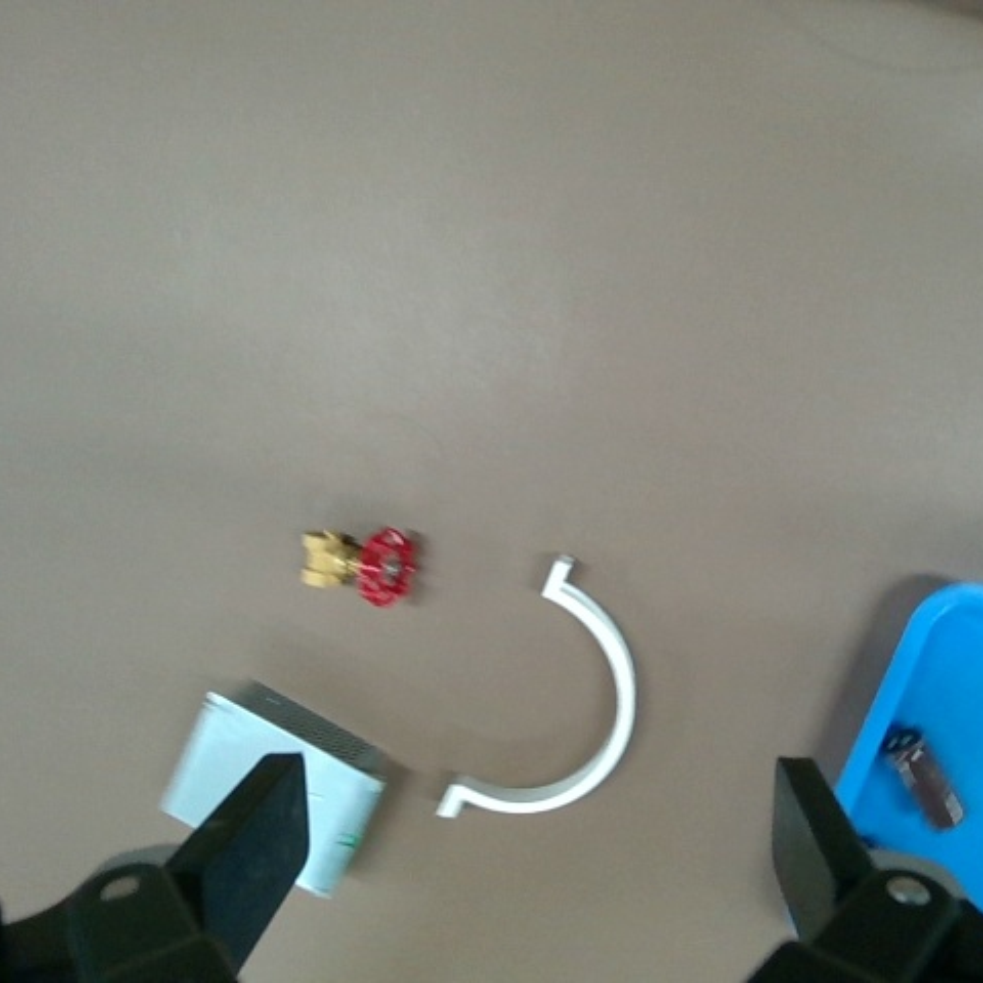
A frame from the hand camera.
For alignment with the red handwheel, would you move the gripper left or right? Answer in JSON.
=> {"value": "left"}
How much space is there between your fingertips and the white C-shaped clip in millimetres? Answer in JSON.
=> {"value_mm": 410}
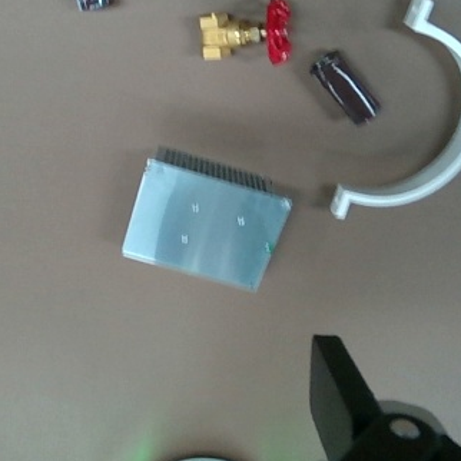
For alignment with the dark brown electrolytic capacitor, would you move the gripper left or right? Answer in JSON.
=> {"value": "right"}
